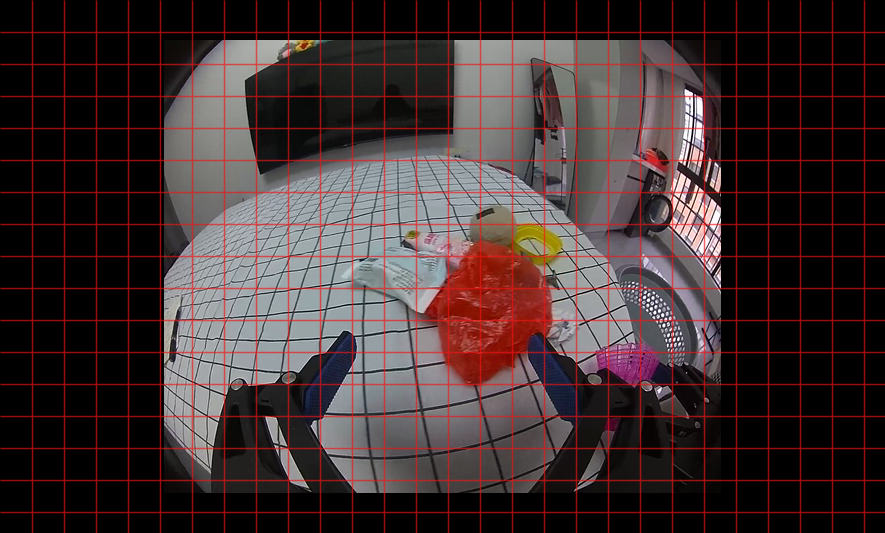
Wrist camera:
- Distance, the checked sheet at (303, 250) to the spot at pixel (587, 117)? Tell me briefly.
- Looks like 1935 millimetres.
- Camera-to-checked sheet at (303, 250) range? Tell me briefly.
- 290 millimetres from the camera.
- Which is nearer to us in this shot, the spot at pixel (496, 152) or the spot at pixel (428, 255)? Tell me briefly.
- The spot at pixel (428, 255) is nearer the lens.
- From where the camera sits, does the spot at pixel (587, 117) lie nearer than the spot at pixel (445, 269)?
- No
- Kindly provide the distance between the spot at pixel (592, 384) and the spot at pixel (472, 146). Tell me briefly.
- They're about 1591 millimetres apart.
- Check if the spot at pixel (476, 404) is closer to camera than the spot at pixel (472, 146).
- Yes
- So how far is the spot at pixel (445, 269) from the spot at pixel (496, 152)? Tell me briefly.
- roughly 1529 millimetres
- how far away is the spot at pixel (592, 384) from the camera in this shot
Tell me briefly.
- Its depth is about 59 millimetres.
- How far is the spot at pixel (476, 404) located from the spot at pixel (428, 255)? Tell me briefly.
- Around 148 millimetres, point to point.
